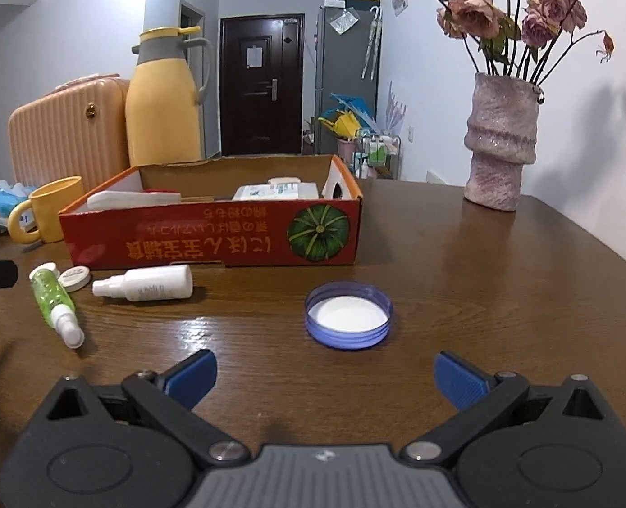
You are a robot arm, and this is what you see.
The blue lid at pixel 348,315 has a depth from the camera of 26.1 cm.
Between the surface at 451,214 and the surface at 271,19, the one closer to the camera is the surface at 451,214.
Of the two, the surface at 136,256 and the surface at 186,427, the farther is the surface at 136,256.
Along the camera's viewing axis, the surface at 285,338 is 24.4 cm out.
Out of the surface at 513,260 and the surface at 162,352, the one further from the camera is the surface at 513,260.
